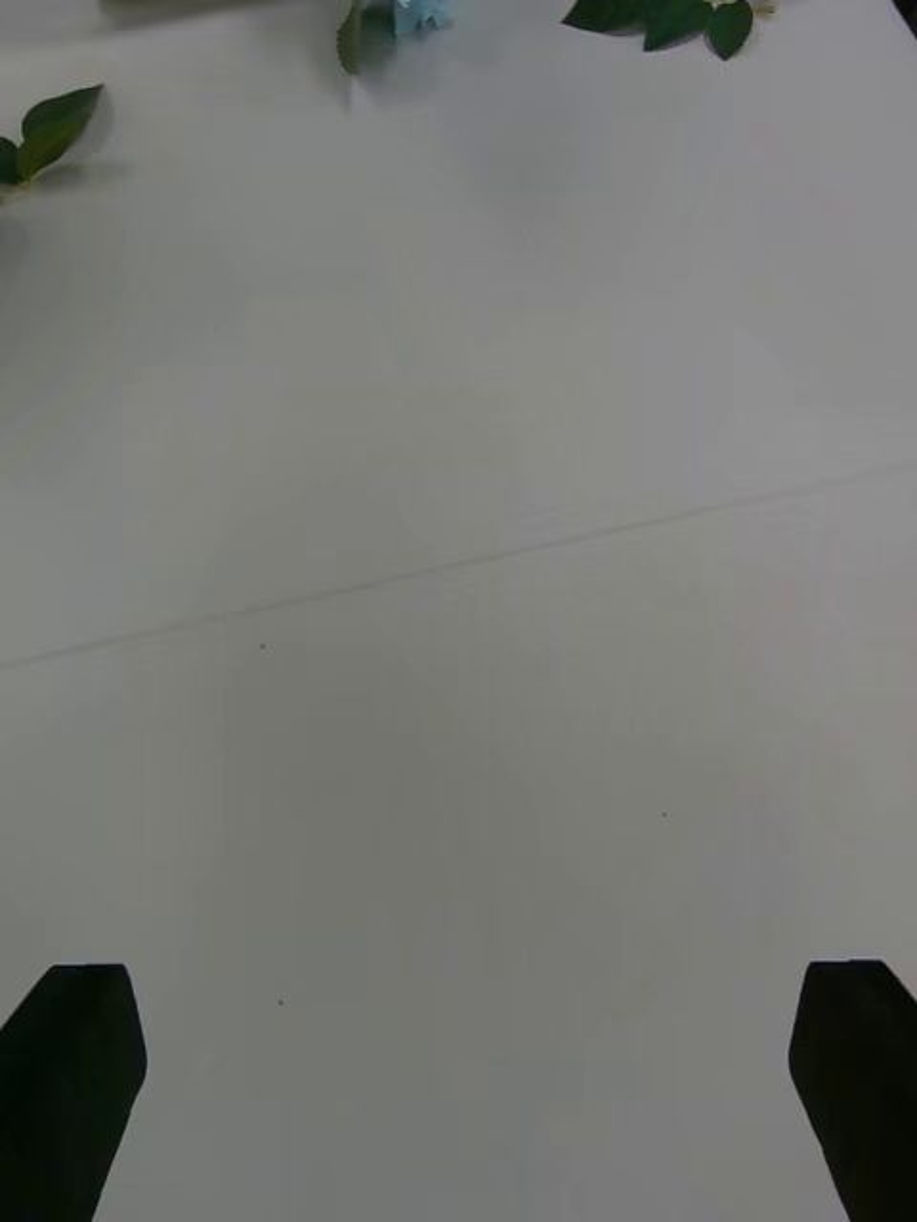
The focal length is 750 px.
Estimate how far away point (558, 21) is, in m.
0.517
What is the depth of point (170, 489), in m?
0.406
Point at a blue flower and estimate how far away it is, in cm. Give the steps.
Pixel: (405, 14)
Edges: (394, 18), (449, 18)
Span in the image = 449 - 394 = 55 px
True span ≈ 3.9 cm
Distance from the camera = focal length * true span / span in the image = 750 * 3.9 / 55 = 53.2 cm
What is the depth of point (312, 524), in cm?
39.4
